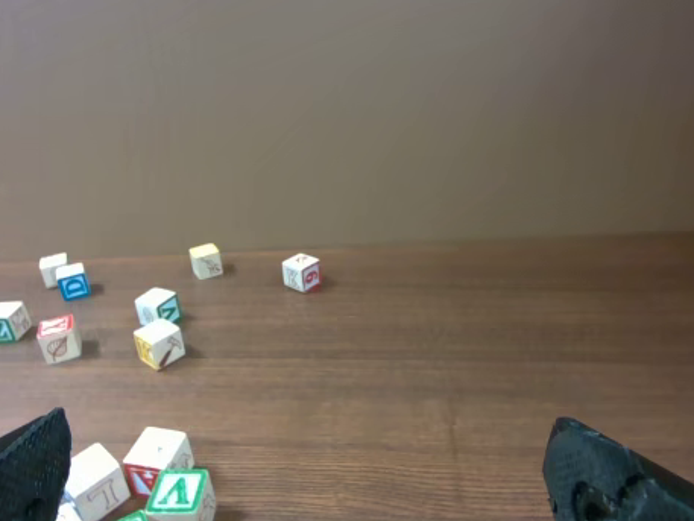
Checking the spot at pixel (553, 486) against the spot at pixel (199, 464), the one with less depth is the spot at pixel (553, 486).
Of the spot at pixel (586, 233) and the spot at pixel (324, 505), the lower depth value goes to the spot at pixel (324, 505).
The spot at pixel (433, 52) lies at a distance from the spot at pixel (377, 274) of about 249 millimetres.
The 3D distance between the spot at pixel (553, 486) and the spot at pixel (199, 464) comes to 283 millimetres.
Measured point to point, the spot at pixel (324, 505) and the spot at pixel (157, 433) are 116 millimetres apart.
